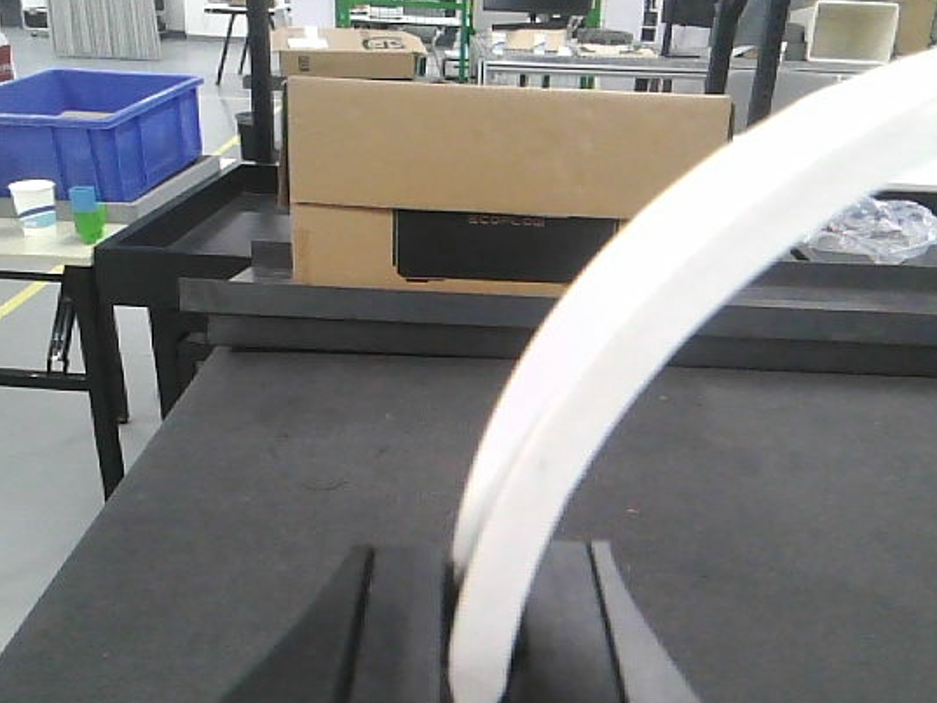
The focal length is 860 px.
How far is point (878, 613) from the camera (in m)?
0.61
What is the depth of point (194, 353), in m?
1.43
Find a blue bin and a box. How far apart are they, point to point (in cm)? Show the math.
Blue bin: at (112, 131), depth ≈ 146.2 cm
Box: at (451, 189), depth ≈ 91.0 cm
Gap across the image ≈ 61.2 cm
Depth gap = 146.2 - 91.0 = 55.2 cm
Total distance = √(gap across the image² + depth gap²) = √(61.2² + 55.2²) = 82.4 cm
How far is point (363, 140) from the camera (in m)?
0.89
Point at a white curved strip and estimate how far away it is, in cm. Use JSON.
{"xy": [698, 245], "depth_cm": 8.3}
